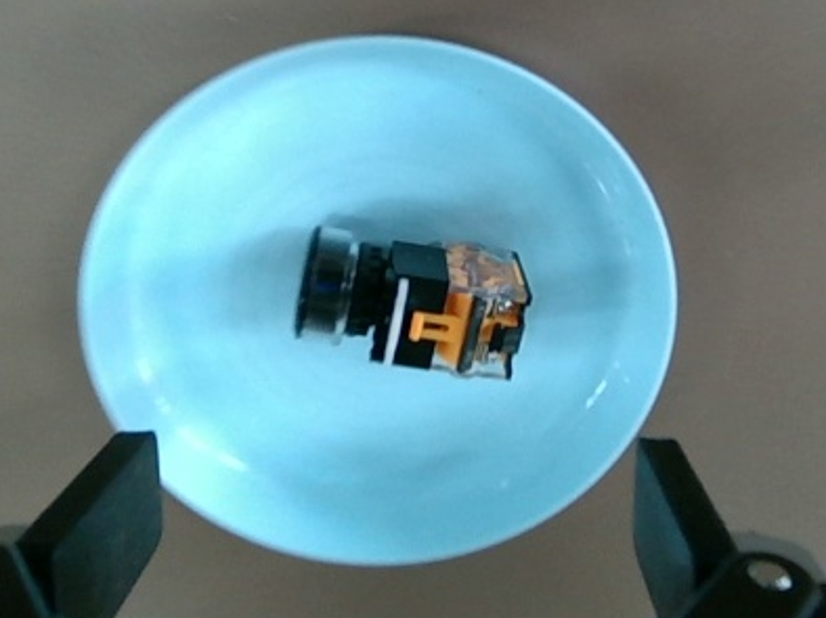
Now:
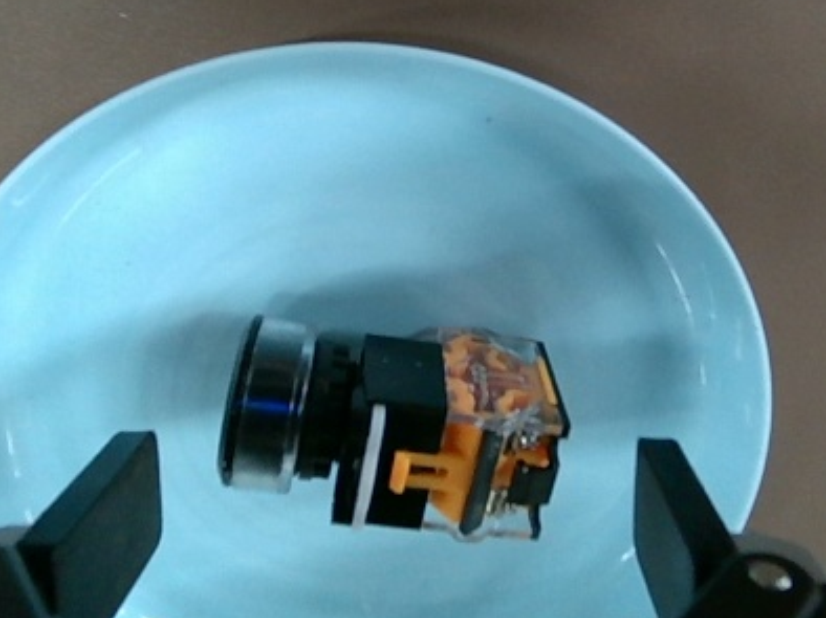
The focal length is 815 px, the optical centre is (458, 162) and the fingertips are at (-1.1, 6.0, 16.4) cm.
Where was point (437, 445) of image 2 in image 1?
[441, 308]
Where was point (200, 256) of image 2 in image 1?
[277, 186]
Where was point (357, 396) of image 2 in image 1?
[389, 272]
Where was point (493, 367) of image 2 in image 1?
[481, 264]
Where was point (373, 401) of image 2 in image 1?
[400, 275]
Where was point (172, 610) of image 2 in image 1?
[247, 451]
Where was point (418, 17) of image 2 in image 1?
[433, 21]
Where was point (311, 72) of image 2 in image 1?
[359, 56]
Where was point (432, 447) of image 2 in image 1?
[439, 309]
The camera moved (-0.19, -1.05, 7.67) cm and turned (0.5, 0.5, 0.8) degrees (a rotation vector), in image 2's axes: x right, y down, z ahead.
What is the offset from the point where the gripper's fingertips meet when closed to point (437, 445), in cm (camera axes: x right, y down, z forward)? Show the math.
Same point in image 1: (441, 308)
Lens distortion: small
Without the rotation = (441, 308) rotated by (-0.5, -0.5, -0.8) degrees = (436, 316)
Disparity in y = 316 - 445 = -129 px
Pixels from centre = 316 - 162 = 154 px
Depth = (focal length * move down - pixels from centre * move ahead) / disparity = (815 * (-1.05) - 154 * 7.67) / (-129) = (-855.75 - 1181.18) / (-129) = -2036.93 / (-129) = 15.8 cm
Right of the camera = (x - centre x) * depth / focal length = (437 - 458) * 15.8 / 815 = -0.4 cm
Down from the camera = (y - centre y) * depth / focal length = (445 - 162) * 15.8 / 815 = 5.5 cm
Offset = (right, down, depth) - fingertips = (-0.4, 5.5, 15.8) - (-1.1, 6.0, 16.4) = (0.7, -0.5, -0.6) cm
Between the fingers? yes
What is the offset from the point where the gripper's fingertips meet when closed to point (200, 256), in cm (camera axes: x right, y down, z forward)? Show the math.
Same point in image 1: (277, 186)
Lens distortion: small
Without the rotation = (277, 186) rotated by (-0.5, -0.5, -0.8) degrees = (270, 196)
Disparity in x = 270 - 200 = 70 px
Pixels from centre = 270 - 458 = -188 px
Depth = (focal length * move right - pixels from centre * move ahead) / disparity = (815 * (-0.19) - (-188) * 7.67) / 70 = (-154.85 - (-1441.96)) / 70 = 1287.11 / 70 = 18.4 cm
Right of the camera = (x - centre x) * depth / focal length = (200 - 458) * 18.4 / 815 = -5.8 cm
Down from the camera = (y - centre y) * depth / focal length = (256 - 162) * 18.4 / 815 = 2.1 cm
Offset = (right, down, depth) - fingertips = (-5.8, 2.1, 18.4) - (-1.1, 6.0, 16.4) = (-4.7, -3.9, 2.0) cm
Between the fingers? no
